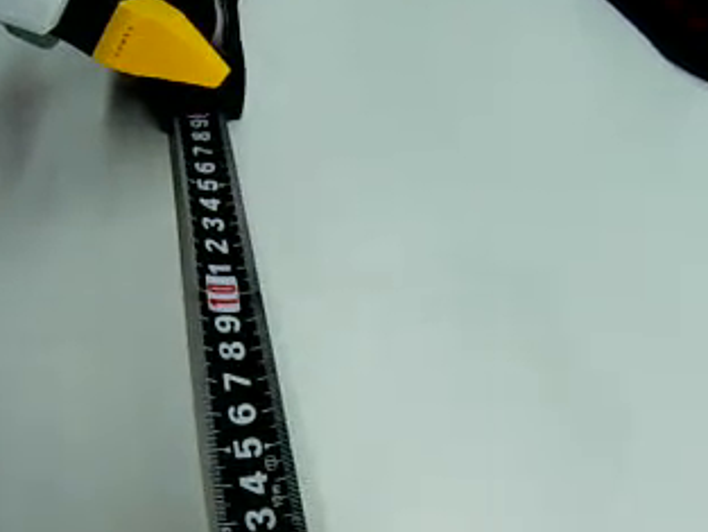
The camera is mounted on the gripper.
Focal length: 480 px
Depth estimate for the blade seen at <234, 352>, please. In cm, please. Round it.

Depth: 13 cm.

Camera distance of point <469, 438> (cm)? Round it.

The depth is 14 cm.

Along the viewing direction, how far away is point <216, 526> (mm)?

Roughly 116 mm from the viewpoint.

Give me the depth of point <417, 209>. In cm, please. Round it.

Around 18 cm.

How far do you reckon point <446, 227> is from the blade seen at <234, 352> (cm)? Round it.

They're about 9 cm apart.

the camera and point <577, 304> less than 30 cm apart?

Yes

